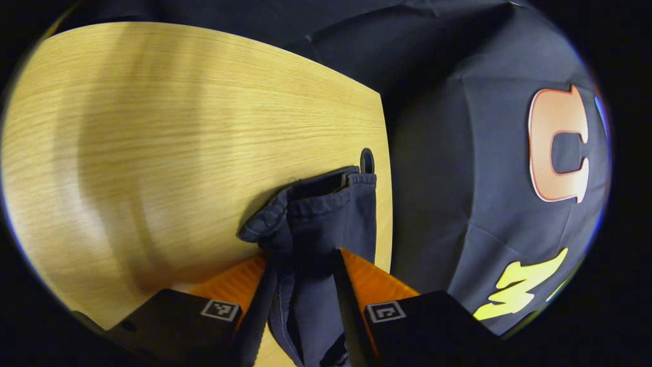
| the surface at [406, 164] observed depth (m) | 0.425 |
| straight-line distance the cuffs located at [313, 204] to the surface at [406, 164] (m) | 0.349 |
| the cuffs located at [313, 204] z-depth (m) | 0.135 |
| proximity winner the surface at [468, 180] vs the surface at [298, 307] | surface at [298, 307] |
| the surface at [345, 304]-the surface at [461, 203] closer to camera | surface at [345, 304] |
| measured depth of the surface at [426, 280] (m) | 0.399 |
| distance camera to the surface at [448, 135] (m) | 0.362 |
